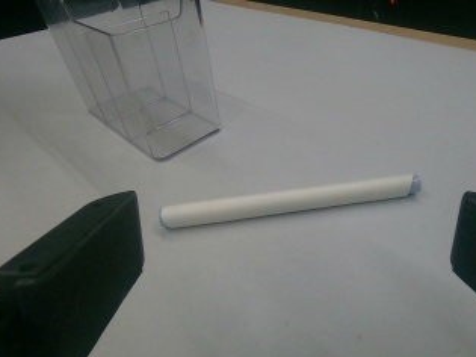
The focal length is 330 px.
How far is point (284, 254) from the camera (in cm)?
16.5
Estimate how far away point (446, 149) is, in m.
0.23
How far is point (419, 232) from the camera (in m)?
0.17
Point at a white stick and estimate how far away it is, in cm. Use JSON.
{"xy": [289, 201], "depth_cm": 18.0}
